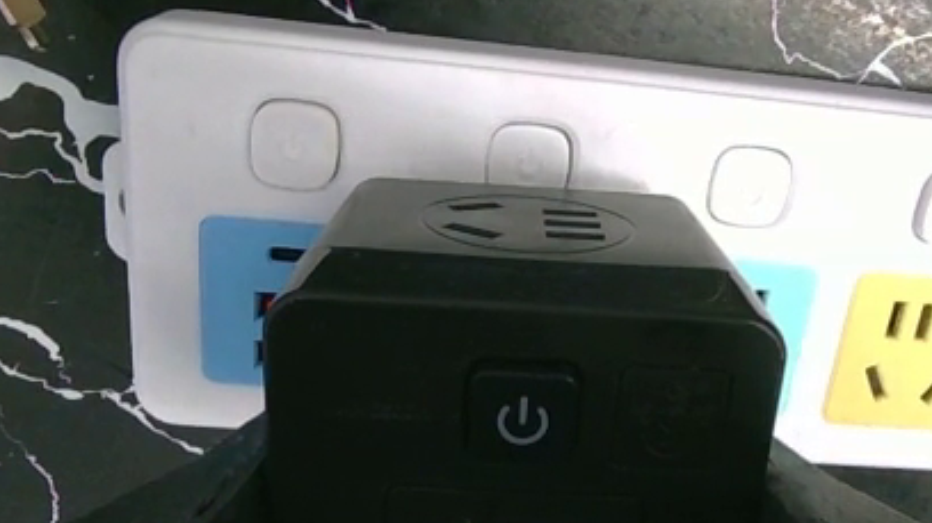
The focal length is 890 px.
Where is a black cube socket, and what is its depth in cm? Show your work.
Pixel: (524, 382)
Edges: (270, 439), (765, 461)
Size in pixels = √((765 - 270)² + (461 - 439)²) = 495 px
Actual size ≈ 5.7 cm
Distance = focal length × actual size / size in pixels = 890 × 5.7 / 495 = 10.2 cm
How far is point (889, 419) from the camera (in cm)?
18.8
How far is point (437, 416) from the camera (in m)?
0.10
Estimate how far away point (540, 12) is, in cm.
18.1
